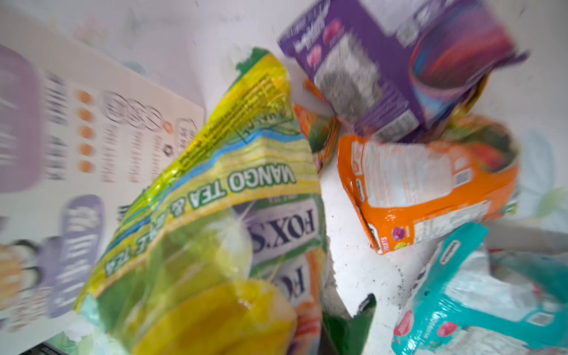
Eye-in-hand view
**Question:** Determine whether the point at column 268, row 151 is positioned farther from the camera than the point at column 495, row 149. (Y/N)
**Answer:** N

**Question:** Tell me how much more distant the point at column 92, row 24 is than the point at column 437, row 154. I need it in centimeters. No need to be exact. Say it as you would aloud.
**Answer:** nineteen centimetres

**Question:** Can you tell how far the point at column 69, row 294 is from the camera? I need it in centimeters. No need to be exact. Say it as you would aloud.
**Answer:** fourteen centimetres

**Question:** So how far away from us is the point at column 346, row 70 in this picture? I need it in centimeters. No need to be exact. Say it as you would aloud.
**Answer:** eighteen centimetres

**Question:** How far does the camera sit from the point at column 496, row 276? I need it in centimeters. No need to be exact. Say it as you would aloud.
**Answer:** sixteen centimetres

